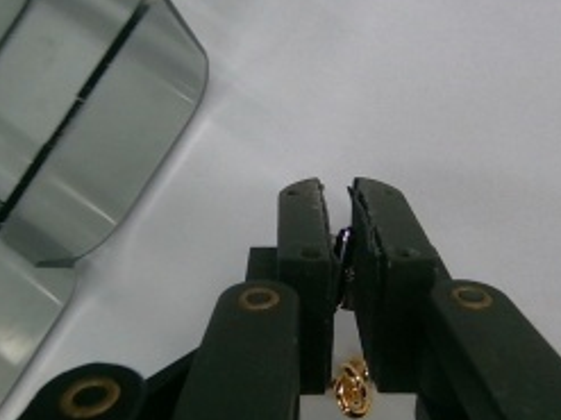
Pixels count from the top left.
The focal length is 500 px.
- How long would a straight line from the small gold stud at pixel <350, 384> to the point at <139, 39> be? Answer in a sentence.
- The estimated distance from the point at <139, 39> to the small gold stud at pixel <350, 384> is 84 mm.
- Which of the point at <101, 418> and the point at <14, 253> is at the greater distance from the camera? Answer in a sentence.
- Checking the point at <101, 418> against the point at <14, 253>, the farther from the camera turns out to be the point at <14, 253>.
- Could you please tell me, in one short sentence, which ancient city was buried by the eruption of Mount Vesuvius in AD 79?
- The Roman city of Pompeii was buried by that eruption.
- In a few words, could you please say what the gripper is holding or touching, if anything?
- A small, dark, shiny object.
- From the camera, how far is the small gold stud at pixel <350, 384>? Answer in a sentence.
- In camera coordinates, the small gold stud at pixel <350, 384> has a depth of 110 mm.
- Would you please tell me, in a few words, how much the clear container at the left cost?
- Sorry, the photo can't show that.
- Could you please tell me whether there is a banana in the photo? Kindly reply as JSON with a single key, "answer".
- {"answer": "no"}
